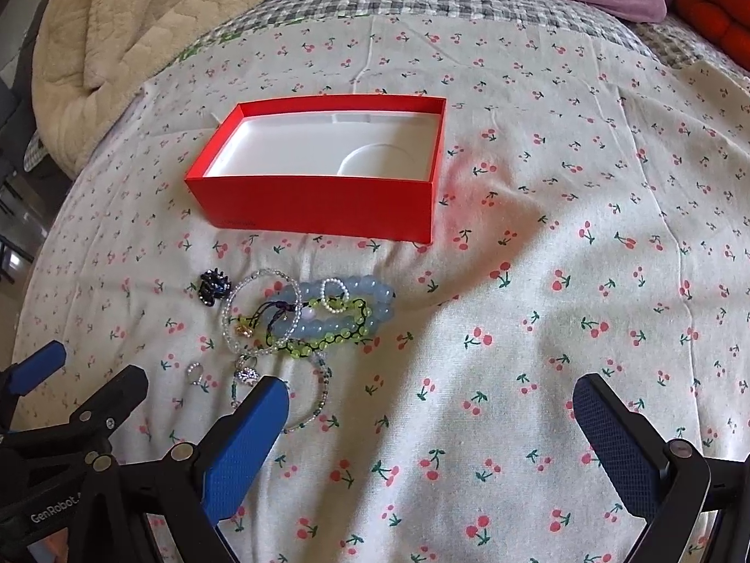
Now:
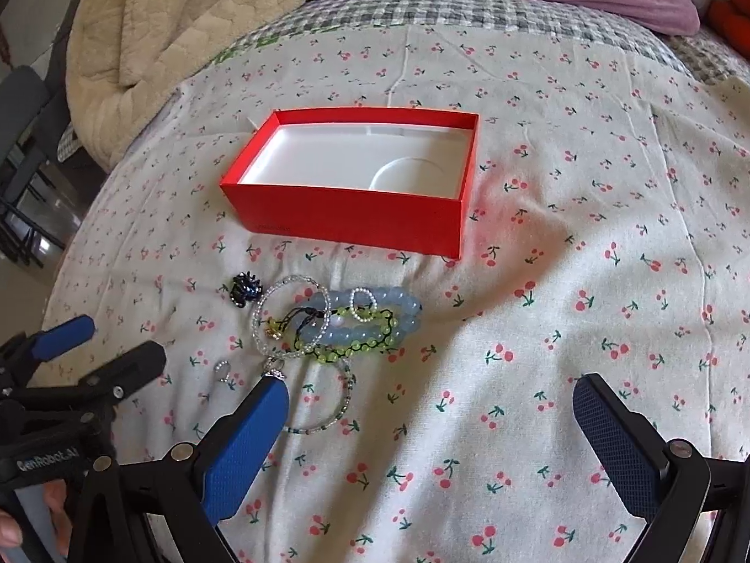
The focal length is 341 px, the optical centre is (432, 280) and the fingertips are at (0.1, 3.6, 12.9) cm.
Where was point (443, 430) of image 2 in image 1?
[426, 419]
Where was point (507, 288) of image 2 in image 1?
[481, 270]
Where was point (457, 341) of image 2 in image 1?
[434, 326]
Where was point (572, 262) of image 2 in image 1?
[546, 241]
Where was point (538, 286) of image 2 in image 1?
[514, 267]
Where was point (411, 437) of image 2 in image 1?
[394, 429]
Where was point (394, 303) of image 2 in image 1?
[366, 292]
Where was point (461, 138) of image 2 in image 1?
[428, 122]
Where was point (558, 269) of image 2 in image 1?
[533, 250]
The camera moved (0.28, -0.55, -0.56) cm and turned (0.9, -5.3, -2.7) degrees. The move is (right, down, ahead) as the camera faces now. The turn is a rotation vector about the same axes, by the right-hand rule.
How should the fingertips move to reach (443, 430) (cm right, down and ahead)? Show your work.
Match in image 1: (426, 419)
Lens distortion: small
Without the rotation = (426, 419) rotated by (-0.9, 5.3, 2.7) degrees = (451, 426)
Parallax in x = 451 − 443 = 8 px, too small to triangulate
Estimated depth ≈ 17.0 cm
Right of the camera ≈ 0.6 cm
Down from the camera ≈ 8.0 cm
Offset = (right, down, depth) − fingertips = (0.6, 8.0, 17.0) − (0.1, 3.6, 12.9) = (0.5, 4.4, 4.1) cm
Between the fingers? no
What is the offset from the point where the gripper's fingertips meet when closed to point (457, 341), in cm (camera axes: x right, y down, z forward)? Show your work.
Match in image 1: (434, 326)
Lens distortion: small
Without the rotation = (434, 326) rotated by (-0.9, 5.3, 2.7) degrees = (463, 332)
Parallax in y = 332 − 341 = -9 px, too small to triangulate
Estimated depth ≈ 18.6 cm
Right of the camera = (x − centre x) × depth ÷ focal length = (457 − 432) × 18.6 ÷ 341 = 1.4 cm
Down from the camera = (y − centre y) × depth ÷ focal length = (341 − 280) × 18.6 ÷ 341 = 3.3 cm
Offset = (right, down, depth) − fingertips = (1.4, 3.3, 18.6) − (0.1, 3.6, 12.9) = (1.3, -0.3, 5.7) cm
Between the fingers? no
